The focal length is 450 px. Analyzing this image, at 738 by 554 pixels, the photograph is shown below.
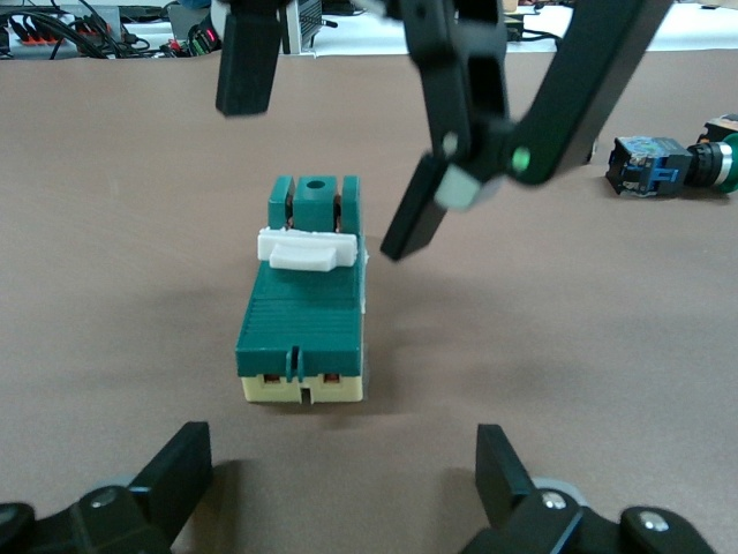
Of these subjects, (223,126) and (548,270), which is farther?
(223,126)

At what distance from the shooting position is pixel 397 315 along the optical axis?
0.209 meters

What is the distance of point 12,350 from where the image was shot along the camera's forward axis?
0.192m

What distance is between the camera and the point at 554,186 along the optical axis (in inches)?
12.54

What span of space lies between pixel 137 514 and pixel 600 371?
16.9 cm

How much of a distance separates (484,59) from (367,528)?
15.7 cm

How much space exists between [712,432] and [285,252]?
0.550 feet

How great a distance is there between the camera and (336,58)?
0.654 metres

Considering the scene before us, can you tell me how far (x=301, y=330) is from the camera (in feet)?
0.522

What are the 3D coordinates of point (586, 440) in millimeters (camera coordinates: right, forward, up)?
(76, 157, -56)

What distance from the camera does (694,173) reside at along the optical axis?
0.984 ft

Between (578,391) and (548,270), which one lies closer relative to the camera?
(578,391)

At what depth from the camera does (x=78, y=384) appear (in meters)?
0.177

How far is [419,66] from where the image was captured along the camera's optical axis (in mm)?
149

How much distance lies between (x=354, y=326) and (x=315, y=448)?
44mm

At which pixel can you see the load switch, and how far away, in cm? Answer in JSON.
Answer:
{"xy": [307, 312], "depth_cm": 16.6}

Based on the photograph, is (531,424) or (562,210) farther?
(562,210)

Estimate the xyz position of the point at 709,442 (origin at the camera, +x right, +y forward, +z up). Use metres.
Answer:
(0.119, 0.156, -0.056)
